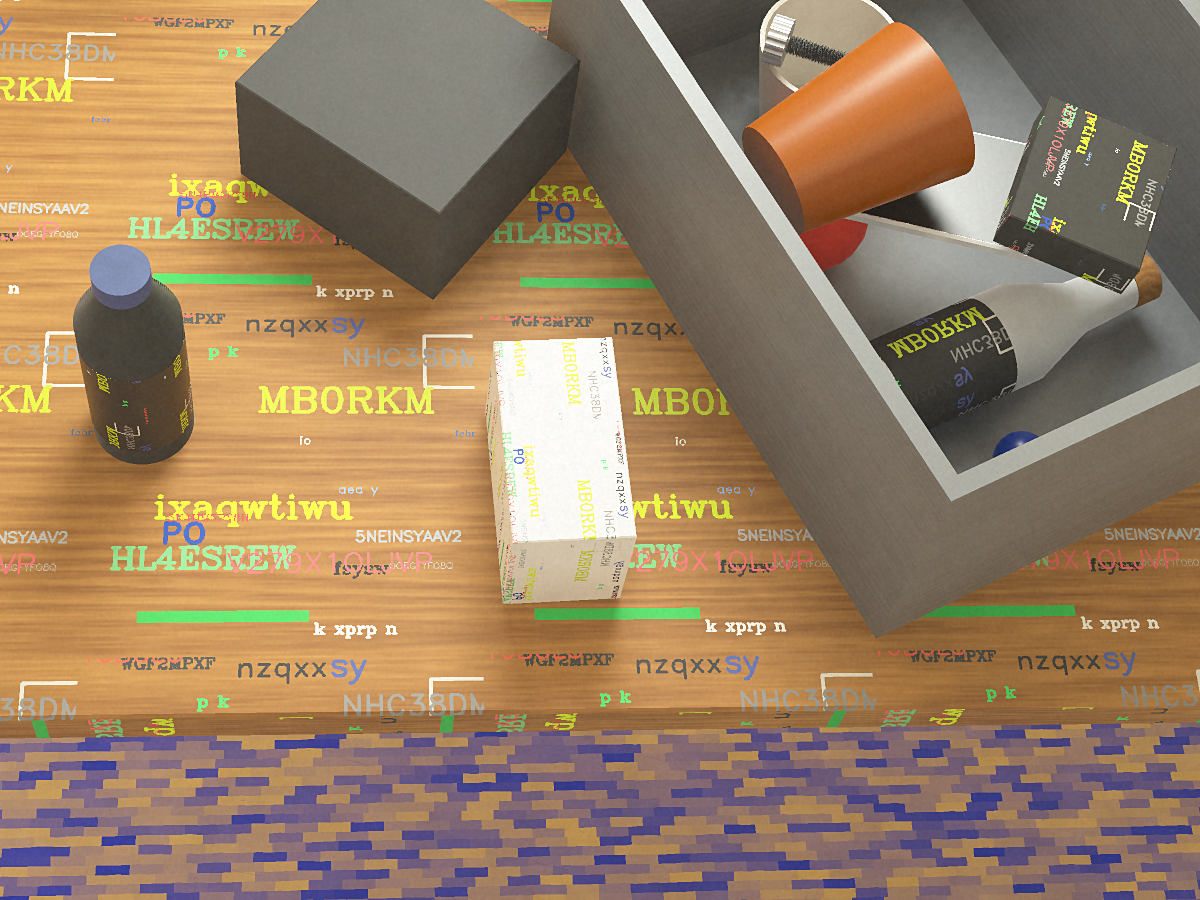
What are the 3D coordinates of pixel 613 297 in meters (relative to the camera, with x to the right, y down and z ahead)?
(0.008, -0.090, 1.308)

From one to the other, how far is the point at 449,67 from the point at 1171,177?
1.410 ft

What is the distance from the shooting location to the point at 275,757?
6.684 feet

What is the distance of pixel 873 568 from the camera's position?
118.7 centimetres

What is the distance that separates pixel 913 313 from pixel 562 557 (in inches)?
11.63

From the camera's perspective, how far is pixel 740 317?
1.217m

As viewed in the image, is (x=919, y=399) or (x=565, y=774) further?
(x=565, y=774)

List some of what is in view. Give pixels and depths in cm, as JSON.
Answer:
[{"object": "box", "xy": [559, 470], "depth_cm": 116.1}]

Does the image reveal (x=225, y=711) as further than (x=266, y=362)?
No

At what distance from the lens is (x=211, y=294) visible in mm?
1280

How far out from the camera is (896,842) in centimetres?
206.2

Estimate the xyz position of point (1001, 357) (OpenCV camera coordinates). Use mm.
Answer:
(226, -52, 1249)

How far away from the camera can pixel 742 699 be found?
119.7 centimetres

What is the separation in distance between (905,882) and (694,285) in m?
0.956

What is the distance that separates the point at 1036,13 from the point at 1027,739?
3.097 feet

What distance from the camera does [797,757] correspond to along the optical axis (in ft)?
6.861

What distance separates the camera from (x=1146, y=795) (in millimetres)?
2111
